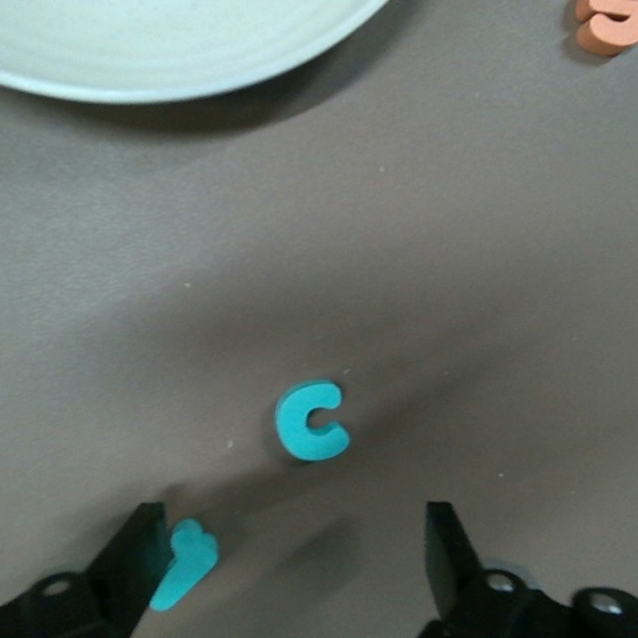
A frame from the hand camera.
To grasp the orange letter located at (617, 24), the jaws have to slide right.
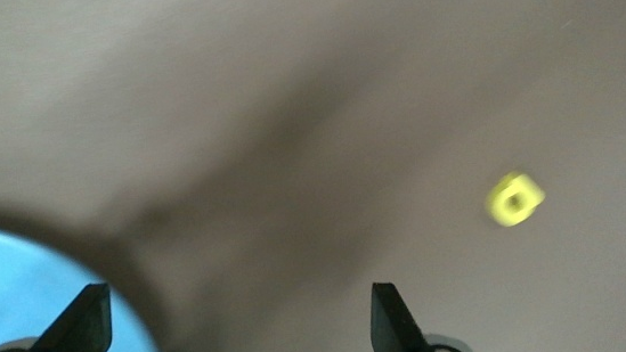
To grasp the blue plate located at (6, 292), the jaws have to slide left.
